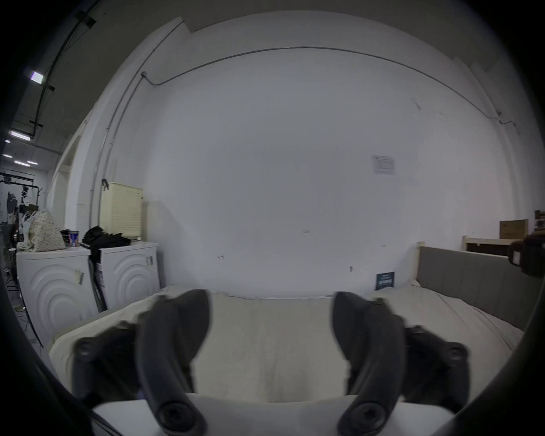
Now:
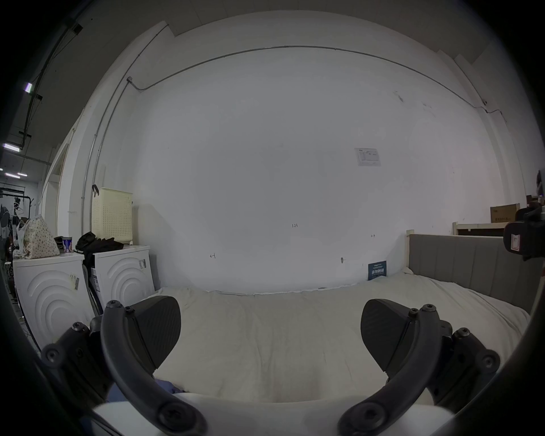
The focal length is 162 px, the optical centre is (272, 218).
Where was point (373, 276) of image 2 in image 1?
[380, 287]
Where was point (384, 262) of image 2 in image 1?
[392, 273]
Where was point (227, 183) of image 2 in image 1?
[239, 184]
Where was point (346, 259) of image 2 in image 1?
[355, 268]
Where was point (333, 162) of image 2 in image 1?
[348, 168]
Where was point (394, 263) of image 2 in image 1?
[402, 274]
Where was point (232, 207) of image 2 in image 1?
[243, 209]
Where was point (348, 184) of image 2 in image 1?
[361, 192]
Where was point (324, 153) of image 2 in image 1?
[339, 159]
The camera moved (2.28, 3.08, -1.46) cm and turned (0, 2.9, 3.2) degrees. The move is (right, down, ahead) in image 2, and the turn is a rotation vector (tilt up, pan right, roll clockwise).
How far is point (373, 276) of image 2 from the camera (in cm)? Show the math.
Same point in image 1: (380, 287)
Lens distortion: too large to triangulate
Depth by eye ≈ 106.2 cm
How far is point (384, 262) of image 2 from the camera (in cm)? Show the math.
Same point in image 1: (392, 273)
Lens distortion: too large to triangulate
Depth by eye ≈ 106.6 cm
